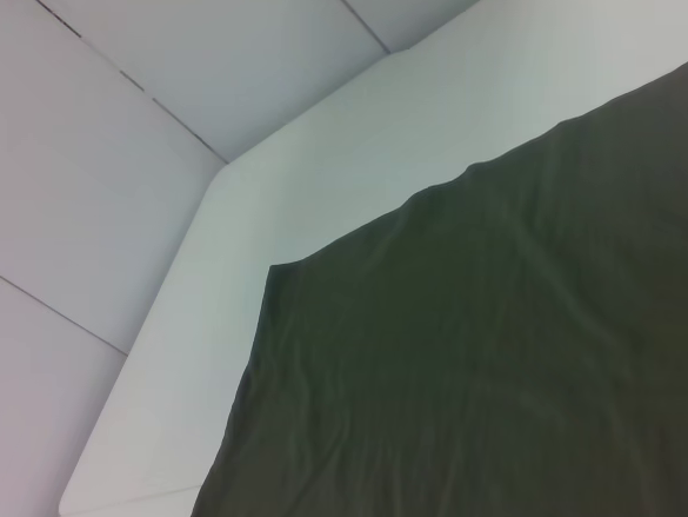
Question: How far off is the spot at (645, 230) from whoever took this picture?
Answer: about 44.4cm

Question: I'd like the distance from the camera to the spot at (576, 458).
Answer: about 38.1cm

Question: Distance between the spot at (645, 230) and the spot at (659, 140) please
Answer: about 7.8cm

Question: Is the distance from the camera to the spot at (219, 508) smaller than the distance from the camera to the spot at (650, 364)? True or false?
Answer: false

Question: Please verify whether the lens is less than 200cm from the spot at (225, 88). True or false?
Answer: true

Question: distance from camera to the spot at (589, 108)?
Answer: about 56.6cm

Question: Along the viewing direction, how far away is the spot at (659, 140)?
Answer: about 48.4cm

